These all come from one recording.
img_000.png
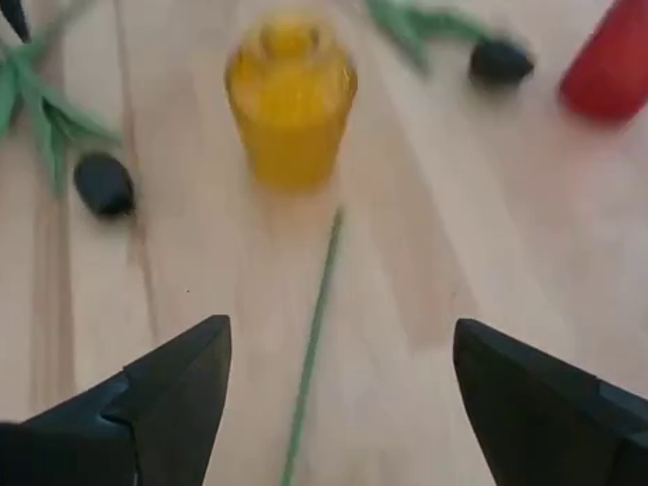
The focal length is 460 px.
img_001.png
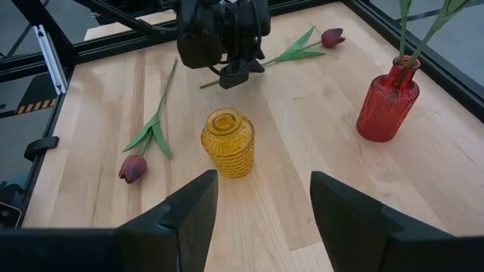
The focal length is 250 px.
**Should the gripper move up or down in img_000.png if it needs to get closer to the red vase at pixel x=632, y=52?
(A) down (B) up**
B

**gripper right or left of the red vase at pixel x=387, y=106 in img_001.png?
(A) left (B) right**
A

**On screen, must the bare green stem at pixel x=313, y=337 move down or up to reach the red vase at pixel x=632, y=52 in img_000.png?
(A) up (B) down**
A

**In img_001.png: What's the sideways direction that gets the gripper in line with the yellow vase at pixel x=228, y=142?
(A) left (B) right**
A

